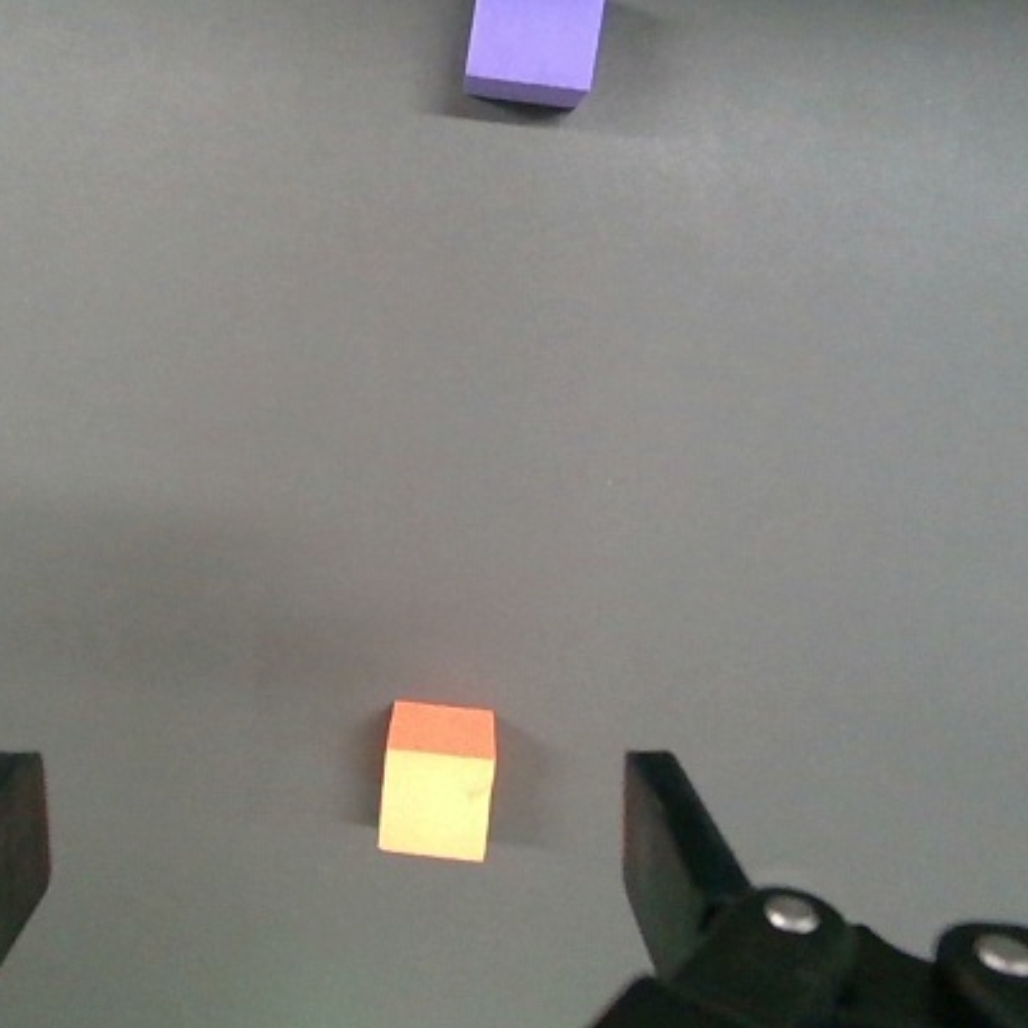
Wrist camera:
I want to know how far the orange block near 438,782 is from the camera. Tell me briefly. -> From where the picture was taken, the orange block near 438,782 is about 54.8 centimetres away.
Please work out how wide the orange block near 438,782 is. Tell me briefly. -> The orange block near 438,782 has a width of 6.1 centimetres.
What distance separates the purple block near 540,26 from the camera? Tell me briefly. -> Measured from the camera, the purple block near 540,26 is 47.3 centimetres away.
